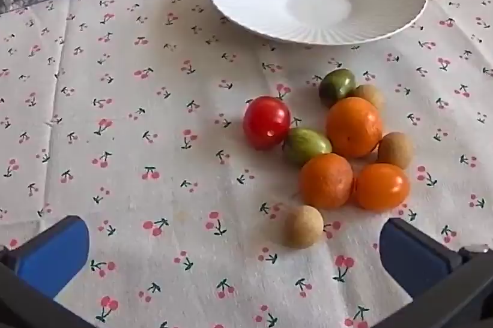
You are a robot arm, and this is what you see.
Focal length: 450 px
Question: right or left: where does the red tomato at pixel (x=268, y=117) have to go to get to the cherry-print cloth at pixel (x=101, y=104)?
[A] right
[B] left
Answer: B

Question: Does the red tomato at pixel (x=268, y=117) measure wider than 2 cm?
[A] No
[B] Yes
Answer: B

